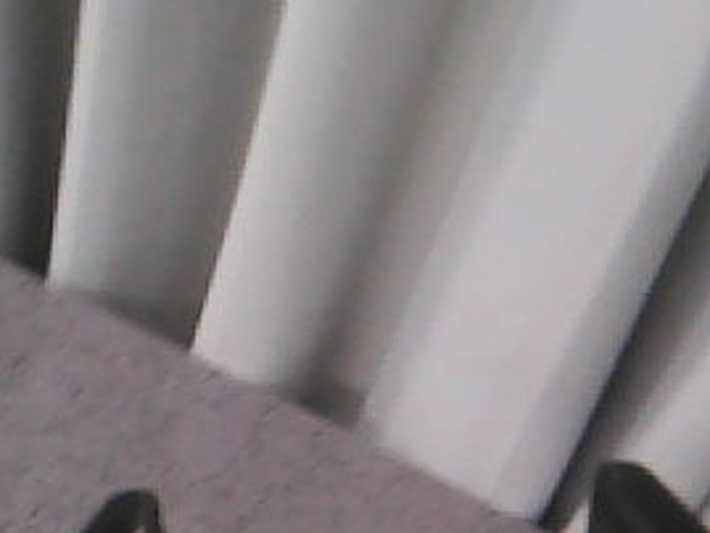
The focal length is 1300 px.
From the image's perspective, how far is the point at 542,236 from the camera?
20.22 inches

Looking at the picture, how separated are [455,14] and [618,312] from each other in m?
0.14

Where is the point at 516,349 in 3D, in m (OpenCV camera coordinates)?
(0.068, 0.035, 0.547)

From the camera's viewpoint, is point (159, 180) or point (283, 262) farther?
point (159, 180)

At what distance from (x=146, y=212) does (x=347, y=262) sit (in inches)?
4.27

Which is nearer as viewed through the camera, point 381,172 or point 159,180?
point 381,172

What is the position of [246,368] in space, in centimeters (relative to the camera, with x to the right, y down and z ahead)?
(-5.2, 4.9, 63.1)

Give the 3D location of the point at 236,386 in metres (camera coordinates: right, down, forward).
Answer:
(-0.057, 0.057, 0.623)

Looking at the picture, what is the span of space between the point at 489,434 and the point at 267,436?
0.340 ft

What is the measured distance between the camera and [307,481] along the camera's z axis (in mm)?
592

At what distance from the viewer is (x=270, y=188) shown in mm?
556

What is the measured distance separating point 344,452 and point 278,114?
17.1 cm

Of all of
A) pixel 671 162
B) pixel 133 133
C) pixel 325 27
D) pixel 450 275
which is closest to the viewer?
pixel 671 162

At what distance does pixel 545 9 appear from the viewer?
0.49 meters

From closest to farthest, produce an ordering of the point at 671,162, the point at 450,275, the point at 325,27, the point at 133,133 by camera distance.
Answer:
the point at 671,162 → the point at 325,27 → the point at 450,275 → the point at 133,133

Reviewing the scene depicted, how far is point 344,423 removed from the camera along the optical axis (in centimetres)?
65.7

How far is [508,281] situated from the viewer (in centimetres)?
53.5

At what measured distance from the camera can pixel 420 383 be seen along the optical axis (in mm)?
600

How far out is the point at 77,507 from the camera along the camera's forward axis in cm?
55.2

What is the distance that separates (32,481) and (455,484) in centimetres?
19.1

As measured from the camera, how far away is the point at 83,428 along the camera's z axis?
0.58 metres

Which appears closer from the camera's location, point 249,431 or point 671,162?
point 671,162

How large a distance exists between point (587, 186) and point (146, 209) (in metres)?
0.24
